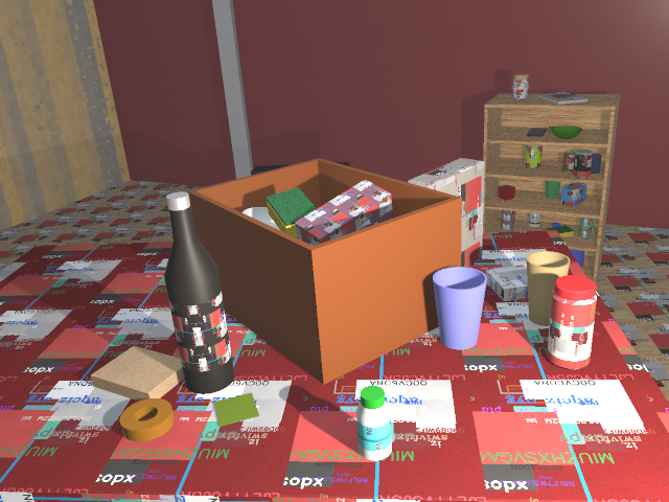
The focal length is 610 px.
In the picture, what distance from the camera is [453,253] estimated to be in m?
1.02

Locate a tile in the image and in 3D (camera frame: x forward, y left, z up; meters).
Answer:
(235, 409), at (0.876, 0.142, -0.227)

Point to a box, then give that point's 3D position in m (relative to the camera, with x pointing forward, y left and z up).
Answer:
(508, 282), at (1.125, -0.321, -0.059)

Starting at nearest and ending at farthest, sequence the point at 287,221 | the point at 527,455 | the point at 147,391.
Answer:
the point at 527,455, the point at 147,391, the point at 287,221

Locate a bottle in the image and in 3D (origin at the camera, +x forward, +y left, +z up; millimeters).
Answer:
(373,424), at (743, -48, -210)

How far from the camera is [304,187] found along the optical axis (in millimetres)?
1279

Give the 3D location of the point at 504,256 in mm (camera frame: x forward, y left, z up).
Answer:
(1296, -360, -12)

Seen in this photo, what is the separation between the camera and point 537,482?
0.71 meters

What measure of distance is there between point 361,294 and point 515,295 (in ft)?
1.16

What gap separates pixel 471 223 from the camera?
1237 mm

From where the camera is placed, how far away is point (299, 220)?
1.03 m

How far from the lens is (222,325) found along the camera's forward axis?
0.90 metres

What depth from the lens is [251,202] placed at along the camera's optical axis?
47.64 inches

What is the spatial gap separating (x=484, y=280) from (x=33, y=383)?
736 mm

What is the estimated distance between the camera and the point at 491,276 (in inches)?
45.60

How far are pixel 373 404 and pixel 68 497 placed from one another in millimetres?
395

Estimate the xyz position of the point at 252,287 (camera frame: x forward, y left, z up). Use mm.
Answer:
(1025, 138, -60)

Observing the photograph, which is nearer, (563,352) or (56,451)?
(56,451)

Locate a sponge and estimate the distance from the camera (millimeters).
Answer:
(289, 209), 1069 millimeters

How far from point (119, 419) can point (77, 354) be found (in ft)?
0.76
